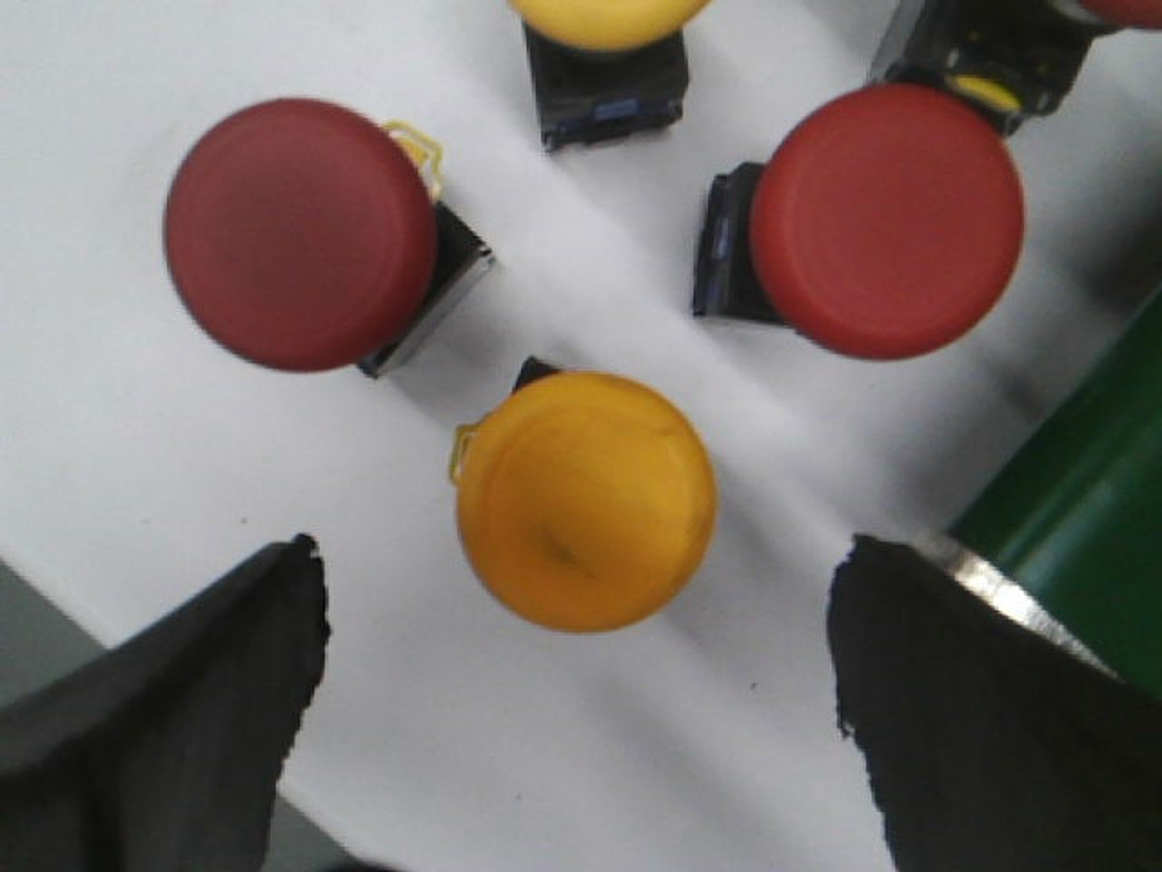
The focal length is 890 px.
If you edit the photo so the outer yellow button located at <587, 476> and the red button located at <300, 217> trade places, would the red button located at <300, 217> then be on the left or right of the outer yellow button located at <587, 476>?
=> Right
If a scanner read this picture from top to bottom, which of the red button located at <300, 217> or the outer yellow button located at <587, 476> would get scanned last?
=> The outer yellow button
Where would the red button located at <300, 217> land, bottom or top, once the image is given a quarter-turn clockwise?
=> Top
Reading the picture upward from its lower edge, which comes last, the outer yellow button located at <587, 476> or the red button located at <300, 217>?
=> The red button
